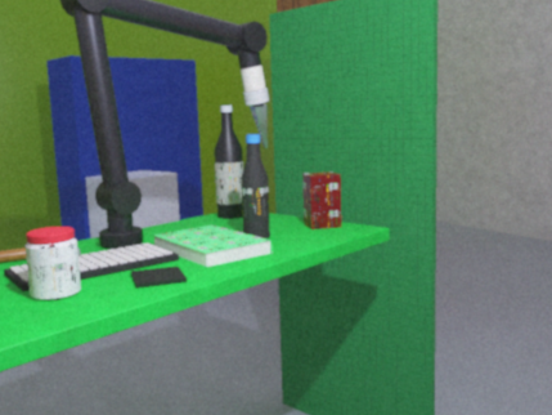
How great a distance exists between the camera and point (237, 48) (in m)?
1.451

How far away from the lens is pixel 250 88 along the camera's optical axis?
1477mm

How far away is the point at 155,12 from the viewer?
125.2 centimetres

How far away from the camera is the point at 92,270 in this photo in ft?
3.363

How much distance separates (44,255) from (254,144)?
21.49 inches

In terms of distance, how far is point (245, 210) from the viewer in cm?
129.4

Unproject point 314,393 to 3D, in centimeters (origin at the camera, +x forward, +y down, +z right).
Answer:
(187.3, 59.2, 12.0)

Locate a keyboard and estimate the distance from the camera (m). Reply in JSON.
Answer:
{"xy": [104, 263], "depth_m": 1.056}

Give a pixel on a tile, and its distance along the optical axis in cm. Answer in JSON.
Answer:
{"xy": [157, 277], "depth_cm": 98.9}

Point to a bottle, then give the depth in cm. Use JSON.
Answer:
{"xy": [255, 191], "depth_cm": 127.6}

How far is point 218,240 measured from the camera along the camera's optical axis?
117.7 centimetres

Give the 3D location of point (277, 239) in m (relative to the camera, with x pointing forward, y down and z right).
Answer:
(1.298, 0.070, 0.001)

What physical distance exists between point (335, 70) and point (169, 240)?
0.745 metres

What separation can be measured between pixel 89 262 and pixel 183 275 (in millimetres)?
202

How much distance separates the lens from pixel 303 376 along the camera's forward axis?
189.6cm

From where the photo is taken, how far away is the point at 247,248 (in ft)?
3.716
